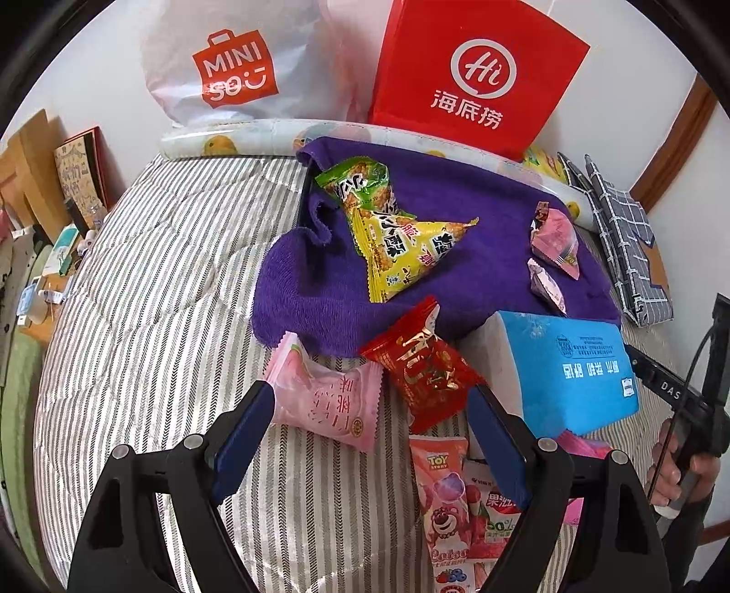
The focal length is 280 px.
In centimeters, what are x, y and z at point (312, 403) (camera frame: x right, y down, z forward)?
(-3.0, 4.8, 13.9)

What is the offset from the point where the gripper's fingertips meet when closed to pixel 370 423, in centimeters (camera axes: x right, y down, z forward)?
(0.0, 2.9, 2.0)

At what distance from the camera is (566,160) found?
15.28 inches

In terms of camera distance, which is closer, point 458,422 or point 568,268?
point 458,422

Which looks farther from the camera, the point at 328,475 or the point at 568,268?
the point at 568,268

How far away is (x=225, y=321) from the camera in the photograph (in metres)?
0.177

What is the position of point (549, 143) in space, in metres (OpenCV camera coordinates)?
(0.355, -0.333, 0.401)

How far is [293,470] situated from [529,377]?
0.473 ft

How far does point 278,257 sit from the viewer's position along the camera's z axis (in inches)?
6.35

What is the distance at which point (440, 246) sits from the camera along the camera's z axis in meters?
0.182

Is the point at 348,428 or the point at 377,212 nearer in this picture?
the point at 348,428

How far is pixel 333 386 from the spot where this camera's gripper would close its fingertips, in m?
0.024

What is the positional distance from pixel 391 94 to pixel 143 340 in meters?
0.362

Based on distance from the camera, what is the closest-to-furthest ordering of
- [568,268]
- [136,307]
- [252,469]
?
[252,469], [136,307], [568,268]

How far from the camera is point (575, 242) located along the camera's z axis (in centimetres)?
24.0

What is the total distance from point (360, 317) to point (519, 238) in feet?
0.777

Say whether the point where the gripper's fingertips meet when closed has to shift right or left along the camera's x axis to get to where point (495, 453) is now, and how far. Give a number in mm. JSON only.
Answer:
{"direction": "right", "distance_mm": 42}

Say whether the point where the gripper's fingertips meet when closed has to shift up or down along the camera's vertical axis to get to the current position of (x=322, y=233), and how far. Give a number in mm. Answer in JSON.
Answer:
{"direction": "up", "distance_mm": 91}

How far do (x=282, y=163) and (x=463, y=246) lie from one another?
0.220m

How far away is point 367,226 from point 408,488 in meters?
0.176

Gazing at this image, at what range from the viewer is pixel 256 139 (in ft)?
0.810

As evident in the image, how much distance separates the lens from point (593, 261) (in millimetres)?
258

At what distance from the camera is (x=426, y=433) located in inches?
6.60

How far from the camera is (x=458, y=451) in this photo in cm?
14.9

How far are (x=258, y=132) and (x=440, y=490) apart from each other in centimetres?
35.4

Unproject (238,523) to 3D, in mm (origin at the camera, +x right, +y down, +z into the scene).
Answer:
(-76, 124, 114)

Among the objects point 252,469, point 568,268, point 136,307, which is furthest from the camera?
point 568,268
